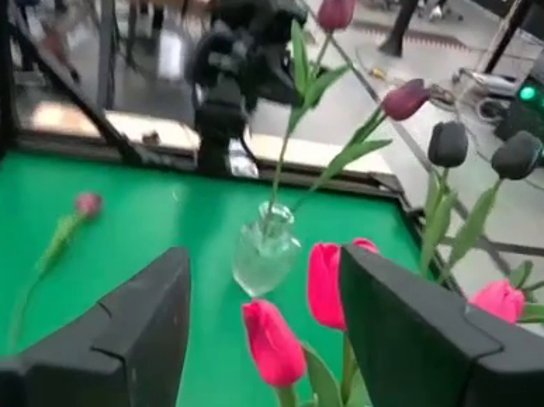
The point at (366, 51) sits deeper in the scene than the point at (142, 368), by 426.9 cm.
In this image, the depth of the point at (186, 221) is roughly 71.3 cm.
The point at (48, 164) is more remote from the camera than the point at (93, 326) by 66.7 cm.
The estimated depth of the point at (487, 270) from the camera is 223.2 cm.
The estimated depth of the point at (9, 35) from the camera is 61.9 cm.
